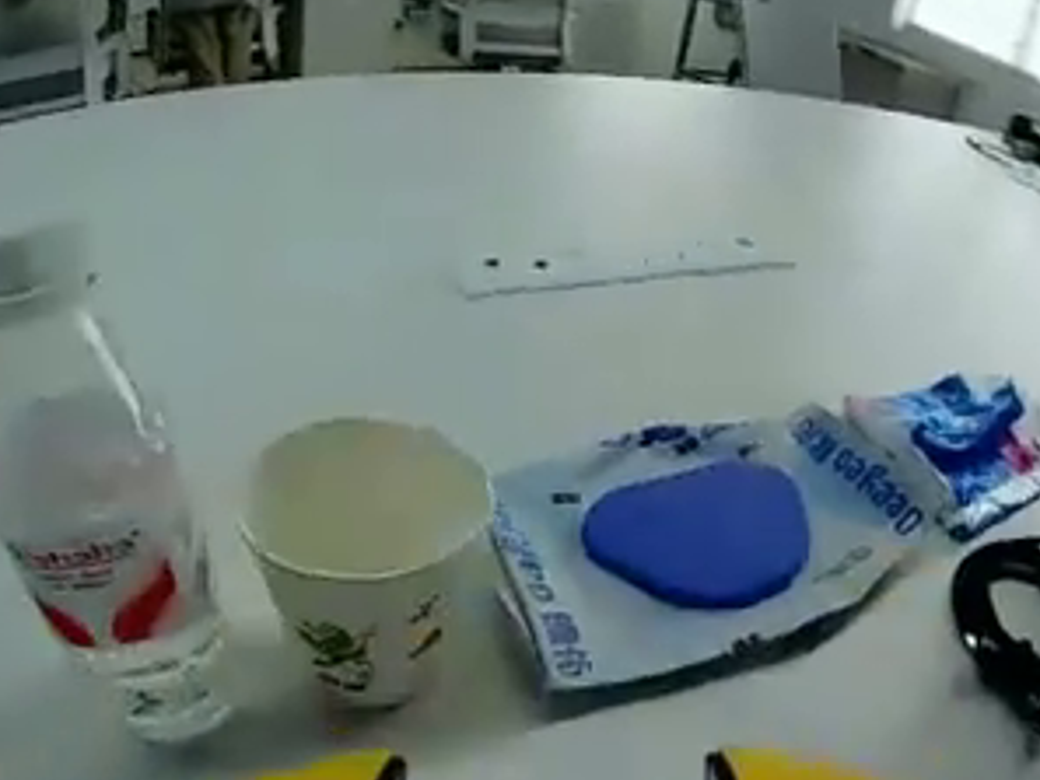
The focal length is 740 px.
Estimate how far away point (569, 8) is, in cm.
277.0
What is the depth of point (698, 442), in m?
0.360
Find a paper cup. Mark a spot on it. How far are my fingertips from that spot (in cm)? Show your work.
Where the fingertips would meet: at (544, 721), depth ≈ 12.4 cm
Paper cup: at (369, 508), depth ≈ 22.3 cm
Ahead = object depth - fingertip depth = 22.3 - 12.4 = 9.9 cm
Right of the fingertips ≈ -5.6 cm
Down from the fingertips ≈ -2.8 cm
Total distance = √(ahead² + right² + down²) = √(9.9² + (-5.6)² + (-2.8)²) = 11.7 cm
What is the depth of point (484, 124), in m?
0.749
